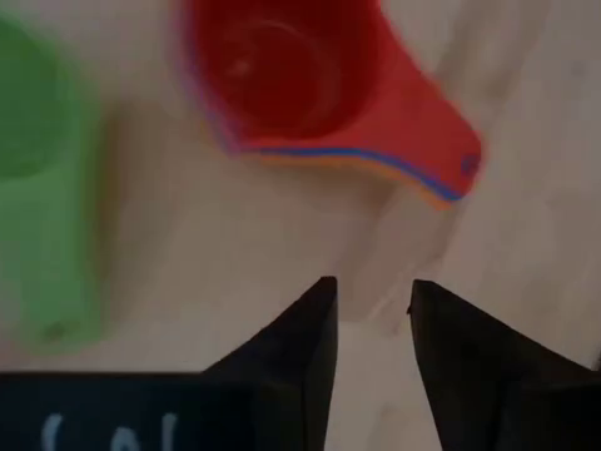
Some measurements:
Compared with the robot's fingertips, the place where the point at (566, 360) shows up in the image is lower.
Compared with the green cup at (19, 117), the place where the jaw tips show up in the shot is lower.
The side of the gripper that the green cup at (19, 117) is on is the left.
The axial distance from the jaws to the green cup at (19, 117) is 6.2 cm.
